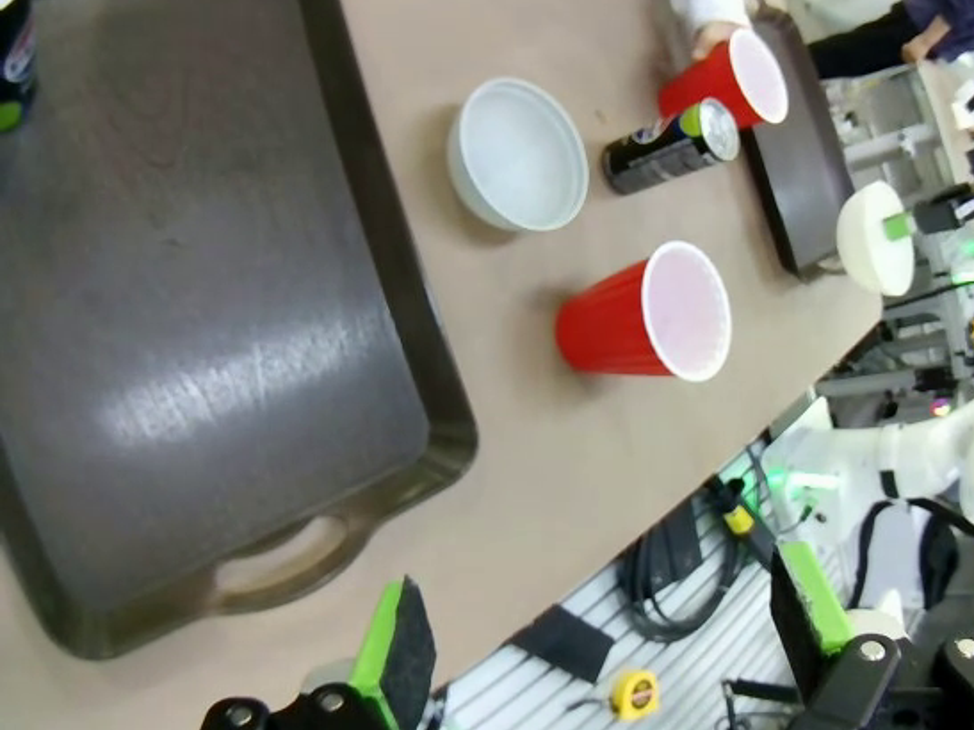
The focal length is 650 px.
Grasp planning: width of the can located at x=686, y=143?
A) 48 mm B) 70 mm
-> A
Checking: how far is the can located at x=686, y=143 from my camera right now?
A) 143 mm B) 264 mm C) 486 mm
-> C
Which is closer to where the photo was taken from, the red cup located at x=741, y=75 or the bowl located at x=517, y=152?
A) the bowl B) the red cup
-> A
